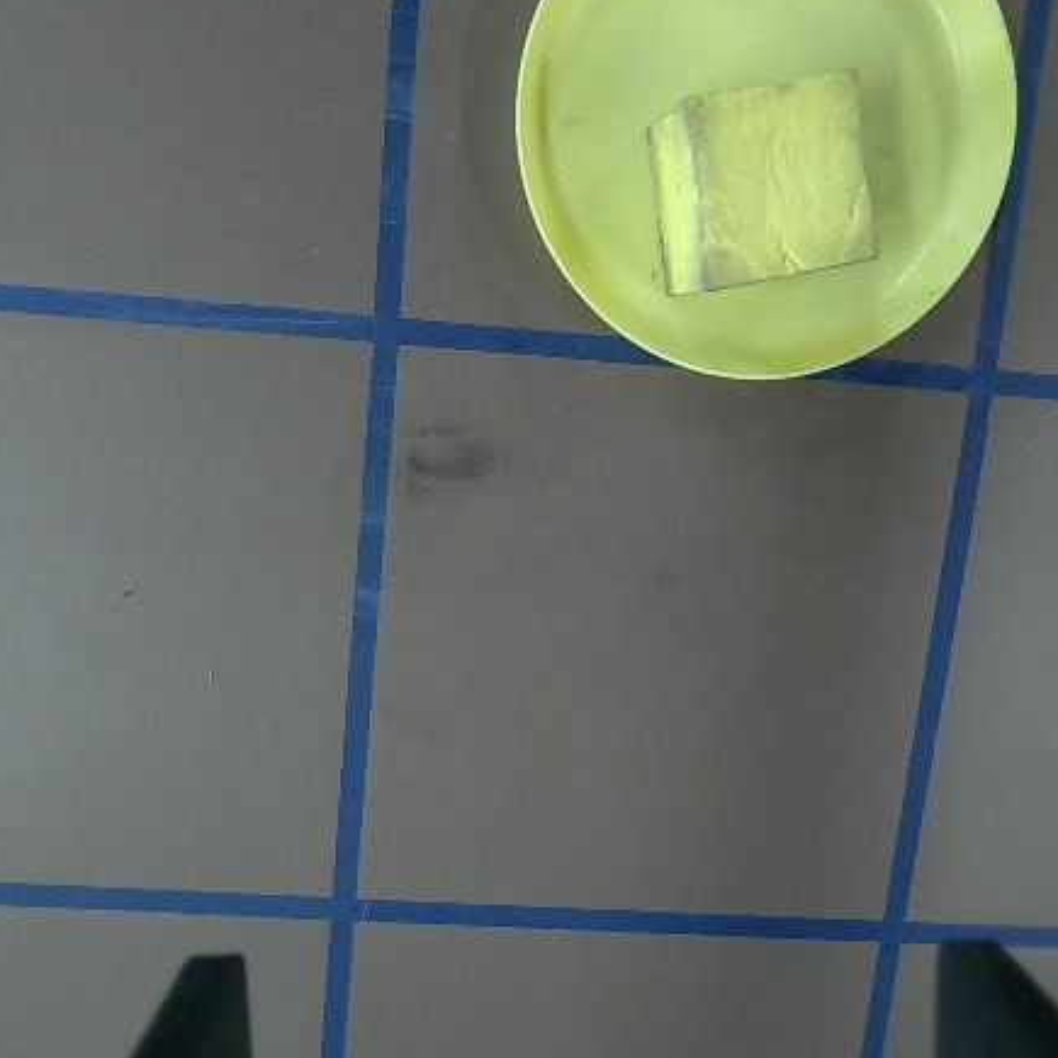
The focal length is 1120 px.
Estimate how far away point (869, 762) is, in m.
0.473
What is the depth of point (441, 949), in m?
0.475
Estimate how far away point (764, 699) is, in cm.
46.4
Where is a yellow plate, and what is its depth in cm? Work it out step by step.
Position in the image: (621, 42)
Opposite edges: (524, 175), (1005, 175)
Size in pixels = 1005 − 524 = 481 px
Actual size ≈ 17.8 cm
Depth = focal length × actual size ÷ size in pixels = 1120 × 17.8 ÷ 481 = 41.4 cm
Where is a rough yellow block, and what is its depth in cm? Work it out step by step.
Position in the image: (762, 178)
Opposite edges: (661, 198), (863, 167)
Size in pixels = √((863 − 661)² + (198 − 167)²) = 204 px
Actual size ≈ 6.9 cm
Depth = focal length × actual size ÷ size in pixels = 1120 × 6.9 ÷ 204 = 37.9 cm
